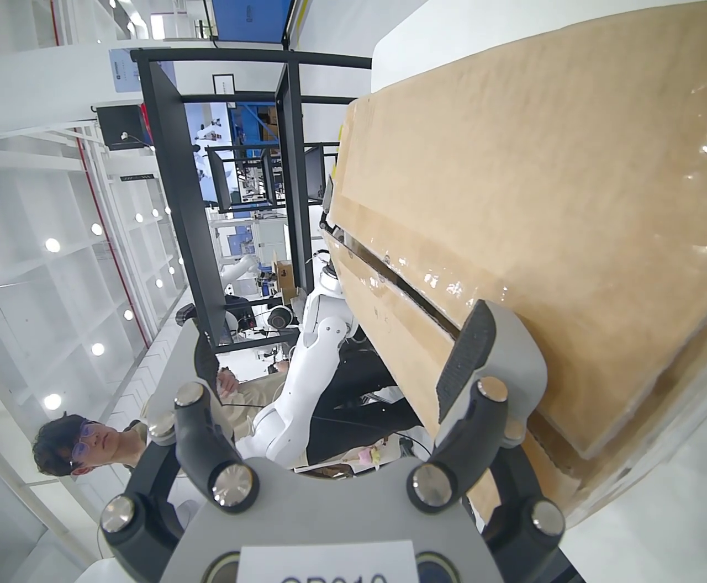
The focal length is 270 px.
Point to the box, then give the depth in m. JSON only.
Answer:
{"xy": [525, 194], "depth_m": 0.088}

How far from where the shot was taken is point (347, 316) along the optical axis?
48.3cm

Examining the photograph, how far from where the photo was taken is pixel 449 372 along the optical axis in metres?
0.088

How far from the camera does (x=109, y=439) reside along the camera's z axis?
0.937 m

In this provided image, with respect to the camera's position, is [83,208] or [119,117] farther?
[83,208]

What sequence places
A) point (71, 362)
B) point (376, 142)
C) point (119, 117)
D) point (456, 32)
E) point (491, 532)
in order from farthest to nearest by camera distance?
1. point (71, 362)
2. point (119, 117)
3. point (456, 32)
4. point (376, 142)
5. point (491, 532)

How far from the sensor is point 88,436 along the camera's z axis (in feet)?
2.937

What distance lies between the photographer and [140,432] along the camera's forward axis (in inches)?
39.38

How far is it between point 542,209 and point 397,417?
110.2 centimetres

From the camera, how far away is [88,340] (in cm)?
394.4

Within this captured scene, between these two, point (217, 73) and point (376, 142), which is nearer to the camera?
point (376, 142)

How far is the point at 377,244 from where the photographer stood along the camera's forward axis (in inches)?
7.71

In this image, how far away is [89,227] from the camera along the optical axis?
163.32 inches

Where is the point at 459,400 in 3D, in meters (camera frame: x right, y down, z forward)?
(0.032, 0.032, 0.076)

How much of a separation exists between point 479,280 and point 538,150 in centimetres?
5.0

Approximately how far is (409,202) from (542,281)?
0.295 ft

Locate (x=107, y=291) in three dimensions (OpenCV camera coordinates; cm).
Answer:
(-403.1, 4.5, 439.1)

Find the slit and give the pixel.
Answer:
(386,276)

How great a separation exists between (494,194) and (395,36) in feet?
1.814
